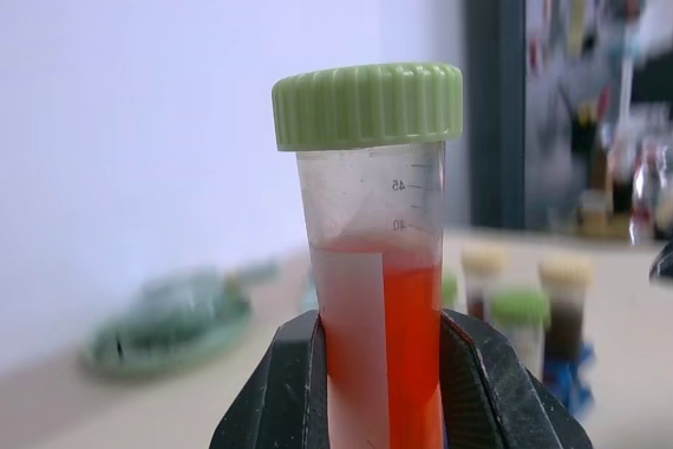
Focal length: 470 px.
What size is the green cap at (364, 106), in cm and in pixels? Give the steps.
Physical size ≈ 3.1 cm
Endpoints: (274, 114), (461, 98)
Size in the image = √((461 - 274)² + (114 - 98)²) = 188 px
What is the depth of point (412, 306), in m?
0.085
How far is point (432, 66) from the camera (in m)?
0.072
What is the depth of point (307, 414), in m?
0.066
